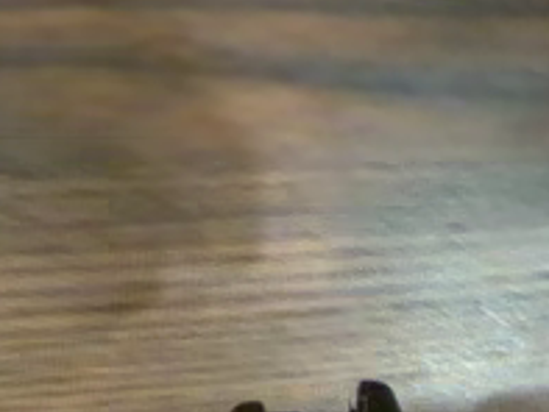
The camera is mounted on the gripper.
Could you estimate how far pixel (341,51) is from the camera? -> Approximately 9.9cm
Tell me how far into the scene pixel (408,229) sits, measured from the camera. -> Approximately 11.2cm
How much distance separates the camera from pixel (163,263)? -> Approximately 10.8cm
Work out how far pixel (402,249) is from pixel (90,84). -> Approximately 4.3cm
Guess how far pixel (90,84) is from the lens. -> Approximately 9.6cm
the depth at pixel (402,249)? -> Approximately 11.3cm
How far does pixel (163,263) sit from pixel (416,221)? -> Approximately 3.1cm
